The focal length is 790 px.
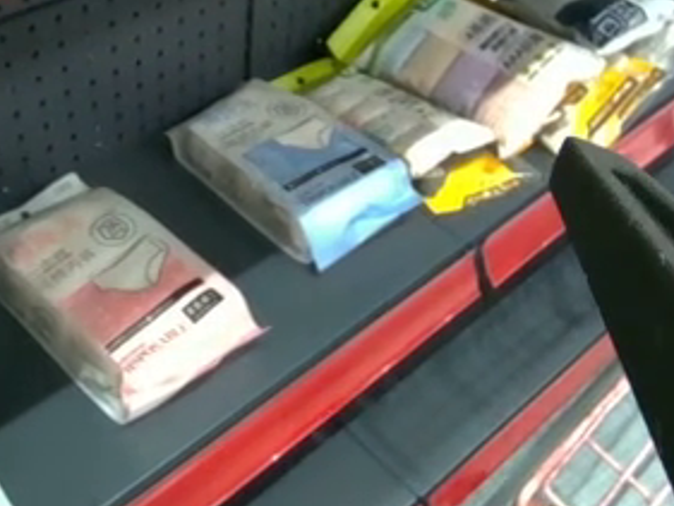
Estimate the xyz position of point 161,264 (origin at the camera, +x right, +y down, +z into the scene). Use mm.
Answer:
(-123, 8, 541)

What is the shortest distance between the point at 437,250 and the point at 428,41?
0.713ft

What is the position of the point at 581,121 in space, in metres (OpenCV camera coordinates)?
(0.209, -0.117, 0.727)

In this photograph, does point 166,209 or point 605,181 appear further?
point 166,209

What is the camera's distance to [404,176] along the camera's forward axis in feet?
2.105

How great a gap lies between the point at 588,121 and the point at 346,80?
213mm

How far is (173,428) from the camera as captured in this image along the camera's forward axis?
51.1cm

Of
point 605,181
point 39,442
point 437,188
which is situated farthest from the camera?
point 437,188

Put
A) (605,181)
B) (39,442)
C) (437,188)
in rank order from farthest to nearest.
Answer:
(437,188)
(39,442)
(605,181)

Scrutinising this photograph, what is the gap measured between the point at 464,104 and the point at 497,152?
0.166 ft

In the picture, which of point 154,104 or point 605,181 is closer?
point 605,181

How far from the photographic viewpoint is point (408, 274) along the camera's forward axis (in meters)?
0.620

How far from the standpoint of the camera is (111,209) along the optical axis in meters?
0.580

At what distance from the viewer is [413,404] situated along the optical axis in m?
0.990

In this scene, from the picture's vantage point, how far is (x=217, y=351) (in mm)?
524

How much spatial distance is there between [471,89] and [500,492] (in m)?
0.529

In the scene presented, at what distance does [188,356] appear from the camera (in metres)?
0.510

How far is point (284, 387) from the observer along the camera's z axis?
54.8 cm

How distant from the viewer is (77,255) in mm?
545

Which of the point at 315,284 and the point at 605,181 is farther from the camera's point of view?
the point at 315,284

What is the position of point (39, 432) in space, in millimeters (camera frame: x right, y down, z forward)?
(-192, 117, 492)

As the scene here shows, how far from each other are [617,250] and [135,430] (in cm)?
43.7

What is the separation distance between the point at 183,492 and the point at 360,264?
21.8 centimetres
